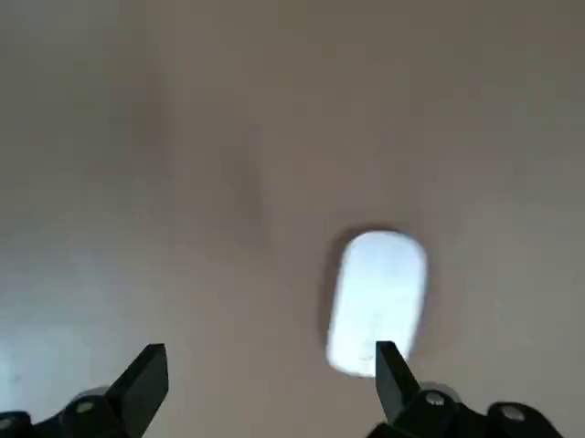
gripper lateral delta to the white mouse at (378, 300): right: 7.0cm
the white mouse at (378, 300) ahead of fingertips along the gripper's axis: 10.0cm
